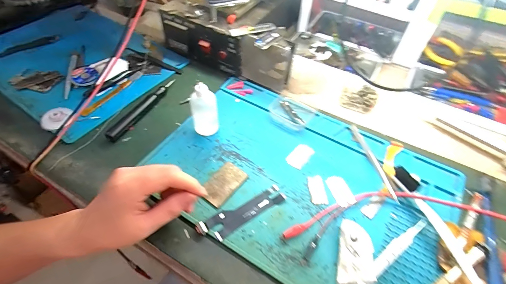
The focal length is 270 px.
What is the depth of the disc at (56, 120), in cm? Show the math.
Edges: (43, 129), (65, 107)
Real size across the line of sight ≈ 4.6 cm
Size in pixels = sqrt((65 - 43)^2 + (129 - 107)^2) = 31 px
Distance from the camera = focal length * real size / size in pixels = 270 * 4.6 / 31 = 40.1 cm
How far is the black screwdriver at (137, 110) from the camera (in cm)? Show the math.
Edges: (108, 139), (175, 80)
Real size across the line of sight ≈ 14.1 cm
Size in pixels = sqrt((175 - 108)^2 + (139 - 80)^2) = 89 px
Distance from the camera = focal length * real size / size in pixels = 270 * 14.1 / 89 = 42.8 cm
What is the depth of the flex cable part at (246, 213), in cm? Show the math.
Edges: (201, 234), (284, 194)
Real size across the line of sight ≈ 10.9 cm
Size in pixels = sqrt((284 - 201)^2 + (234 - 194)^2) = 92 px
Distance from the camera = focal length * real size / size in pixels = 270 * 10.9 / 92 = 32.0 cm
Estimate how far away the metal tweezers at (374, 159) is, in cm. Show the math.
Edges: (350, 125), (398, 202)
Real size across the line of sight ≈ 12.5 cm
Size in pixels = sqrt((398 - 350)^2 + (202 - 125)^2) = 91 px
Distance from the camera = focal length * real size / size in pixels = 270 * 12.5 / 91 = 37.1 cm
